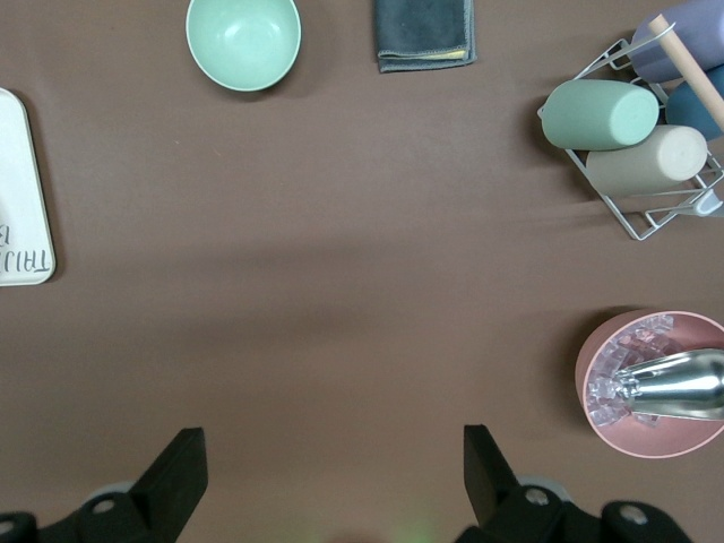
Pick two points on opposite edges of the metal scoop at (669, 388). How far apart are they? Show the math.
Physical size ≈ 7.8 cm
Edge pixels: (669, 355), (669, 415)
Size in the image = 415 - 355 = 60 px
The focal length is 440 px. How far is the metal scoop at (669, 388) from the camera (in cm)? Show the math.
Distance = focal length × physical size / size in the image = 440 × 7.8 / 60 = 57.2 cm
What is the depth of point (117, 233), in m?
0.615
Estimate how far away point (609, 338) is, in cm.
53.7
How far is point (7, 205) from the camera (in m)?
0.608
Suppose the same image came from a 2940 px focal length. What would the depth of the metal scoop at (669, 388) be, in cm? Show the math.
Distance = focal length × physical size / size in the image = 2940 × 7.8 / 60 = 382.2 cm
